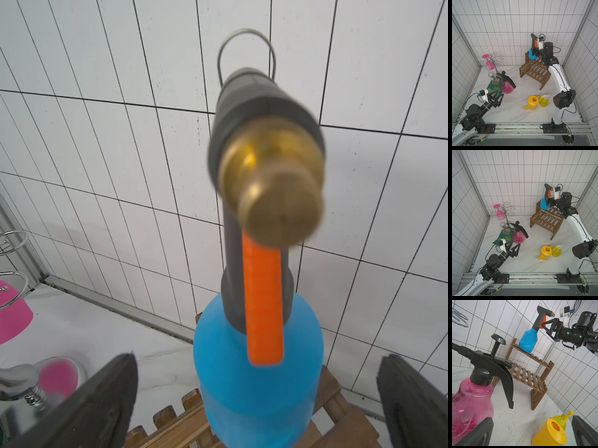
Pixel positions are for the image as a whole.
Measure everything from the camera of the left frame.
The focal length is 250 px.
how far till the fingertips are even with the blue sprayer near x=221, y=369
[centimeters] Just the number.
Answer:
3.8
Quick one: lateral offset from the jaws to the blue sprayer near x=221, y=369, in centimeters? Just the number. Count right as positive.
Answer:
-2.4
